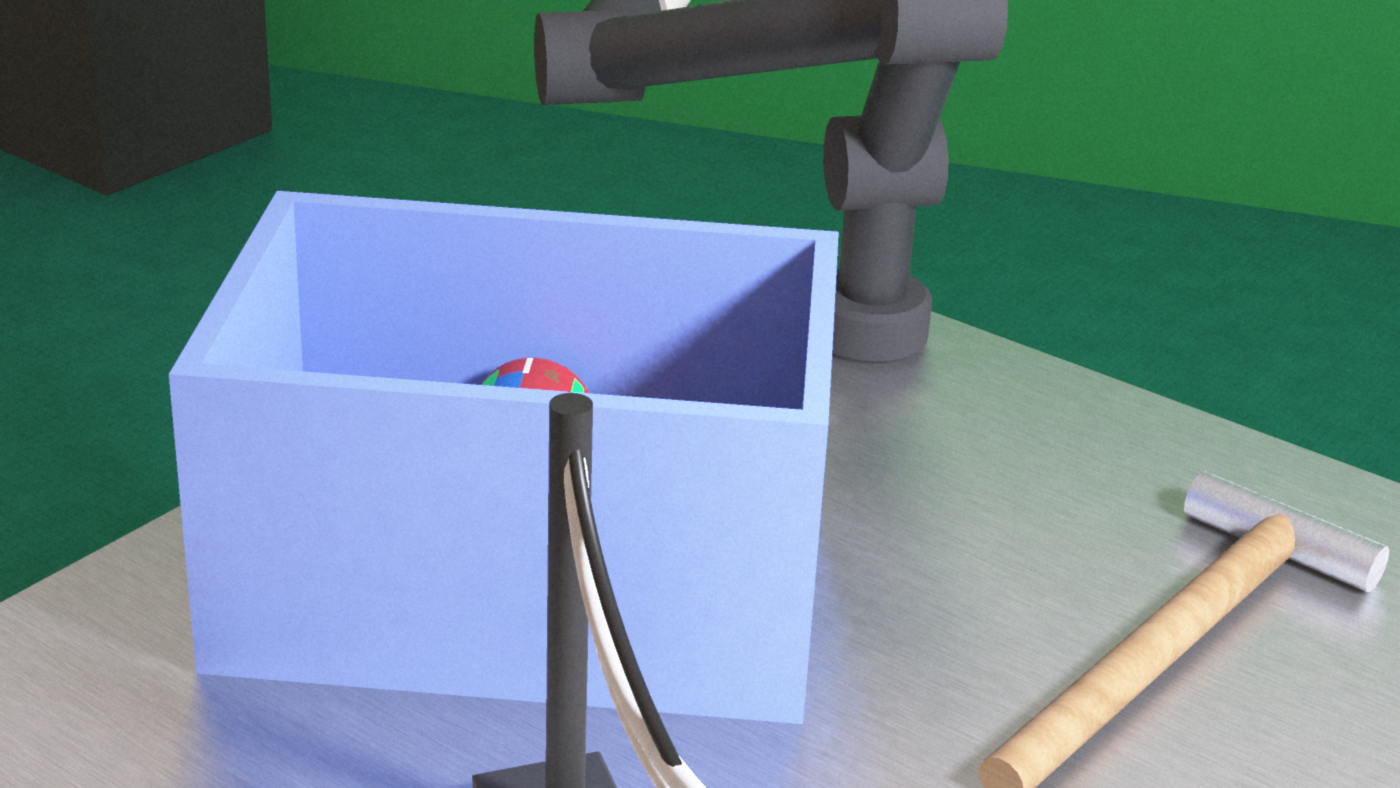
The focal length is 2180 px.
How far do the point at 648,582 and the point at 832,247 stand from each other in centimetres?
21.7

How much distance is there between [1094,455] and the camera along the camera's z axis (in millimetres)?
1292

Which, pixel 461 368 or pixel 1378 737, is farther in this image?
pixel 461 368

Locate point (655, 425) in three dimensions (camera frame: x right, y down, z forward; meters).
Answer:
(-0.020, 0.014, 0.984)

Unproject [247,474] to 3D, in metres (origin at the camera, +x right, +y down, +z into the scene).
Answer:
(-0.211, 0.037, 1.014)

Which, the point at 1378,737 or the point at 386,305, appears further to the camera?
the point at 386,305

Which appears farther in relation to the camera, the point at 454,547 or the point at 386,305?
the point at 386,305

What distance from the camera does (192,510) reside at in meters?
1.027

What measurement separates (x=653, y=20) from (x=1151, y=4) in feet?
8.125

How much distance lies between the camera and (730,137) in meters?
3.924

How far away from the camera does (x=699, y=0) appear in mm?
3843

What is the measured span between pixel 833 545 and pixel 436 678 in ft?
0.813

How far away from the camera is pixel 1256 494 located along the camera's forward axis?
3.976 feet

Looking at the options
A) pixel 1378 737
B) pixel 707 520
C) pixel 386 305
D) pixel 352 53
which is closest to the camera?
pixel 707 520

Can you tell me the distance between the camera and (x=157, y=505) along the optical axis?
9.233 feet

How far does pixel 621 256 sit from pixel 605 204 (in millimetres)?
2519

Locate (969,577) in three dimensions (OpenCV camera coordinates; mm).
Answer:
(145, 99, 1176)

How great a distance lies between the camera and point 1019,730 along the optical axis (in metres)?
1.030

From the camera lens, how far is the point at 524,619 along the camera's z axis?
104.3cm

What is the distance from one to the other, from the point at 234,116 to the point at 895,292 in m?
2.609

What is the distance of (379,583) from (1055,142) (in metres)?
2.916

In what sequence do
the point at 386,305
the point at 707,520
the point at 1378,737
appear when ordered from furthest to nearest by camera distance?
the point at 386,305
the point at 1378,737
the point at 707,520

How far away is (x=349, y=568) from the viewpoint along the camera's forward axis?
1036 millimetres
